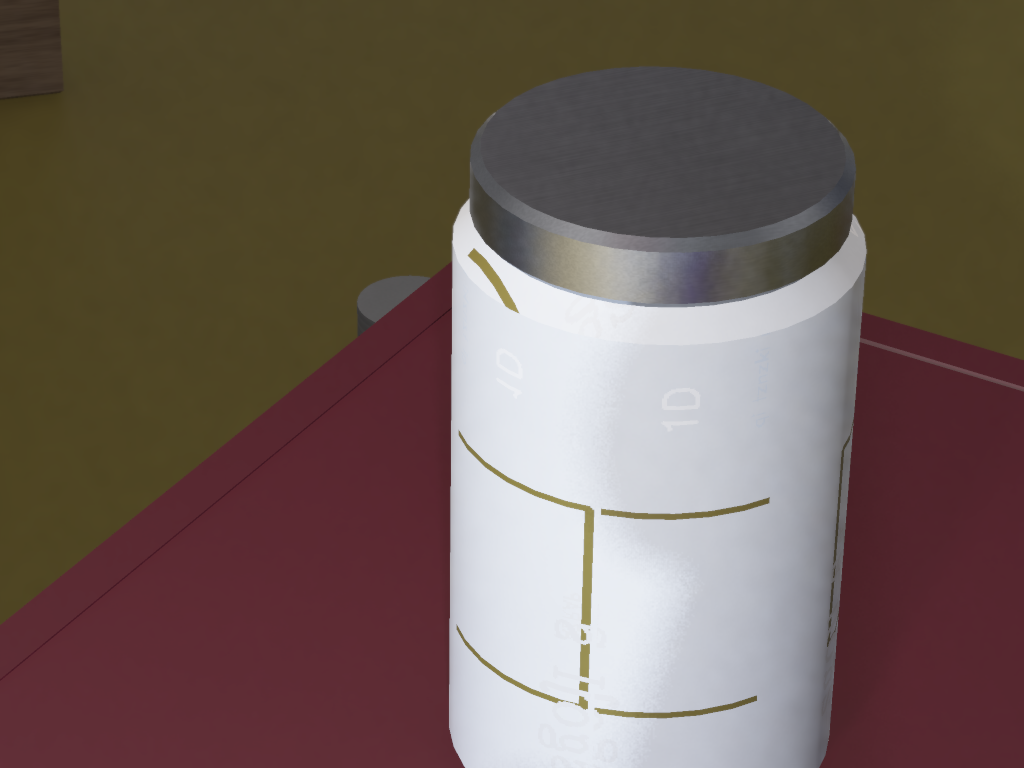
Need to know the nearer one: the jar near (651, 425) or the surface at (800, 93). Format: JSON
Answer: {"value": "jar near (651, 425)"}
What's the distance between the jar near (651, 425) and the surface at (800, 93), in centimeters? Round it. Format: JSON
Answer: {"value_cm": 289}
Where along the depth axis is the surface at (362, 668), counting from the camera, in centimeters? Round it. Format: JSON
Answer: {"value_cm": 79}
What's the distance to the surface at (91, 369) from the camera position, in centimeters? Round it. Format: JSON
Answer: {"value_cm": 307}
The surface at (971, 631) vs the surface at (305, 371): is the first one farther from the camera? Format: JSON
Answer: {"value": false}
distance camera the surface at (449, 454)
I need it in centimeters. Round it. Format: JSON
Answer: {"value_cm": 86}
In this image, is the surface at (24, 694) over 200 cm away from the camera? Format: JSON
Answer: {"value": false}
